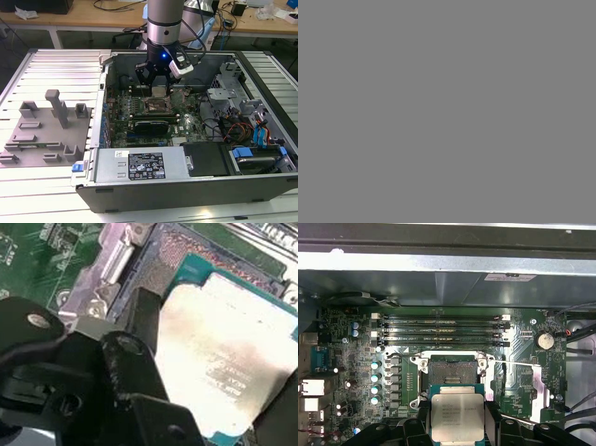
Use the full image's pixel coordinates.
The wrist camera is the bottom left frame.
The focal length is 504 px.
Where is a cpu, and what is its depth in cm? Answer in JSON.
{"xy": [227, 366], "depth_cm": 14.4}
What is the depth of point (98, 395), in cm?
10.4
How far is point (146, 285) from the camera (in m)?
0.212
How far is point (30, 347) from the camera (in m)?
0.096
